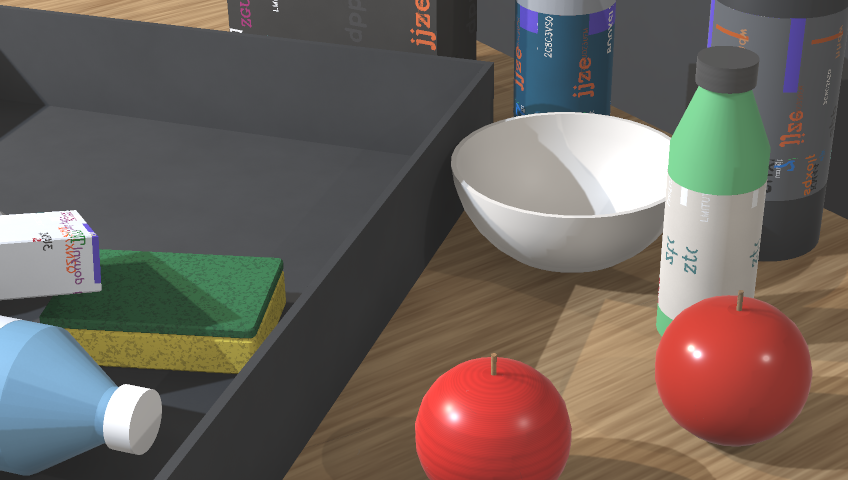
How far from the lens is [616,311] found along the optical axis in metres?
0.799

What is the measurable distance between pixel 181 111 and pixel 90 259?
12.76 inches

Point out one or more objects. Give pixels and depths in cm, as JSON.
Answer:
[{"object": "sponge", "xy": [174, 310], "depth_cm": 74.6}]

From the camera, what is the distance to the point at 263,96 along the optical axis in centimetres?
98.5

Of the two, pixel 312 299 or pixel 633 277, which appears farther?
pixel 633 277

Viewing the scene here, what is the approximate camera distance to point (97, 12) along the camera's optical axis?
1.227 meters

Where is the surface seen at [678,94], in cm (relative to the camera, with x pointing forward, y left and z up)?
(127.8, -22.5, 12.9)

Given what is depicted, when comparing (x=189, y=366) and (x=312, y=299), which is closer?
(x=312, y=299)

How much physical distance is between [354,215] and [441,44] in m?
0.137

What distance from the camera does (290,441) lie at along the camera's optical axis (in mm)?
677

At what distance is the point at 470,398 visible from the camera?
62.4cm

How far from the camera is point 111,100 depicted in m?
1.029

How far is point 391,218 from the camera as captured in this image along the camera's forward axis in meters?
0.771

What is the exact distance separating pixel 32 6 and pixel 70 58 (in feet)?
0.808

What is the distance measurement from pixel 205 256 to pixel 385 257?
0.103 m

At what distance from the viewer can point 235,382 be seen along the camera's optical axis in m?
0.613

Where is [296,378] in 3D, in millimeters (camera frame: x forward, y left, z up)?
(672, 59, -65)
